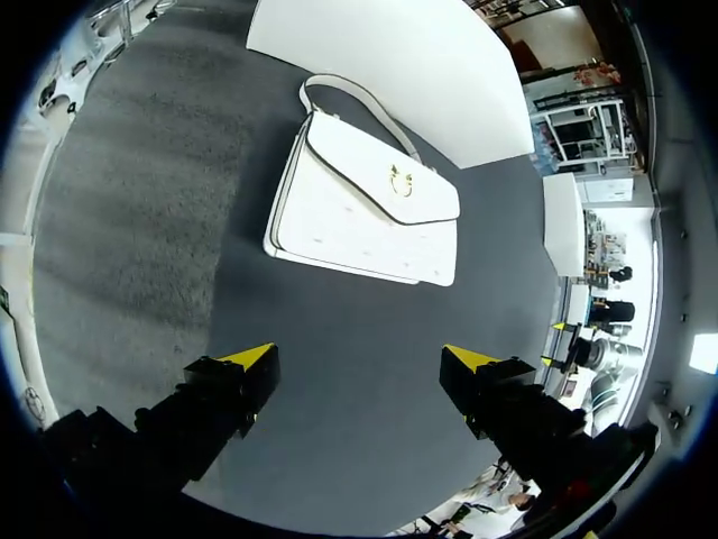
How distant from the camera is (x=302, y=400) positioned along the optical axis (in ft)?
0.775

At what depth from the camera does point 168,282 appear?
0.166 metres

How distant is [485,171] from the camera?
0.417 metres

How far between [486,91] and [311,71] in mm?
208

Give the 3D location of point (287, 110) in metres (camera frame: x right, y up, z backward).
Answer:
(-0.078, 0.174, -0.213)

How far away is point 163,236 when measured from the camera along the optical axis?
0.528 ft

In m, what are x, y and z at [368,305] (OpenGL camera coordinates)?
(0.012, -0.045, -0.277)

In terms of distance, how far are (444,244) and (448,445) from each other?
1.579 ft

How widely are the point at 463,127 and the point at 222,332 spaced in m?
0.370

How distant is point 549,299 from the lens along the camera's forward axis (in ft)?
2.448

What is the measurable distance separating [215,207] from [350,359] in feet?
0.725

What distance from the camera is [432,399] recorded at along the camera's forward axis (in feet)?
1.165

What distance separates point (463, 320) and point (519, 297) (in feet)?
0.961

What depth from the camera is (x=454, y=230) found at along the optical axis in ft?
0.856

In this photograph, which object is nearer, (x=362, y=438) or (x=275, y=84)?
(x=275, y=84)

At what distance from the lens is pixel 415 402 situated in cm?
33.3

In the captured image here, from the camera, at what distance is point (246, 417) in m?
0.072

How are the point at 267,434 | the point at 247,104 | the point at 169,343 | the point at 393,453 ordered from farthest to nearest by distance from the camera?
1. the point at 393,453
2. the point at 267,434
3. the point at 247,104
4. the point at 169,343

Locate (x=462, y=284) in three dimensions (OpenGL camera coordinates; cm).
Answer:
(17.6, -2.9, -37.5)

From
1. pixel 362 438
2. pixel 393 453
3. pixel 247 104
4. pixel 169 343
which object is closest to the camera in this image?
pixel 169 343

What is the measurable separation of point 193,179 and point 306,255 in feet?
0.457

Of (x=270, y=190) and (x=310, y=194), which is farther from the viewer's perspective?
(x=270, y=190)

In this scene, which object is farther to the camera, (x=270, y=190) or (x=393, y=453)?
(x=393, y=453)
